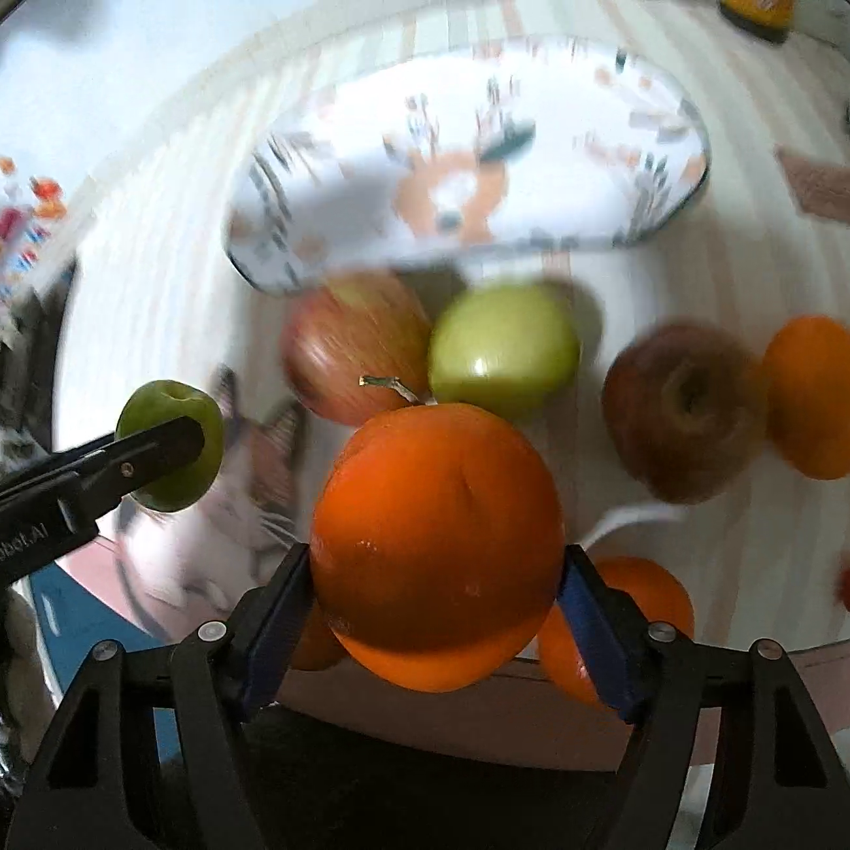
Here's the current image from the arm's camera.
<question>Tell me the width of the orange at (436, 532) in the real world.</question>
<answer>around 2.5 in</answer>
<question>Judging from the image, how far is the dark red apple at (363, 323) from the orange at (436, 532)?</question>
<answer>around 3.3 in</answer>
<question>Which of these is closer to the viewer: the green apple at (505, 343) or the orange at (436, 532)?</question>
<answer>the orange</answer>
